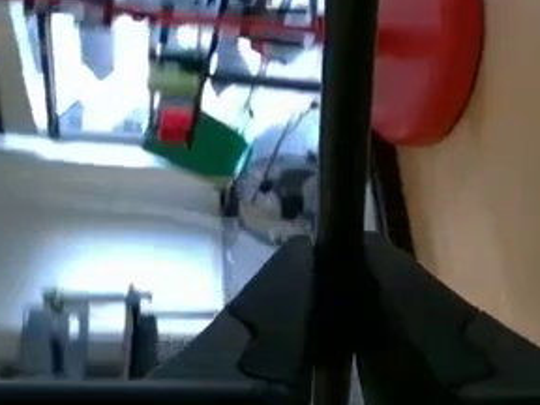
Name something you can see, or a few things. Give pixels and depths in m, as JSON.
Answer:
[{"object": "brush", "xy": [342, 92], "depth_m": 0.089}]

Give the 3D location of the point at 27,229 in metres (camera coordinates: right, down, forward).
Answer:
(-1.757, 0.191, 4.436)

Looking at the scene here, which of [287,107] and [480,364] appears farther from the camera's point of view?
[287,107]

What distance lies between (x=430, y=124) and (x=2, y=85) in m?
4.57

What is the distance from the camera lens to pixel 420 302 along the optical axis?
7.6cm

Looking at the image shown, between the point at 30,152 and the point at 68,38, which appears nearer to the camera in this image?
the point at 68,38

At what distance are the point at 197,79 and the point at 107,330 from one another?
1533 millimetres

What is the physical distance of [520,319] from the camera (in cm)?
34.0

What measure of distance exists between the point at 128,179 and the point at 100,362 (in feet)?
6.33

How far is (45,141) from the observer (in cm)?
481.4

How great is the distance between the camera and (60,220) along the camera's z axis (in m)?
4.55

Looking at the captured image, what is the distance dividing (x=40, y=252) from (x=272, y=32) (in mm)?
4293

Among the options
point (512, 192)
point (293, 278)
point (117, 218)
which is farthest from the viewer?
point (117, 218)

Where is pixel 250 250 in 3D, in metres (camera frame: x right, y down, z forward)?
(-0.143, 0.344, 4.516)

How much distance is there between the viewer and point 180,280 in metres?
4.66

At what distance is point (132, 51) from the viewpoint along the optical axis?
4297 millimetres

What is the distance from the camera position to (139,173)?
490.7 centimetres

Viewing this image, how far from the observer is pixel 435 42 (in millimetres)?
398
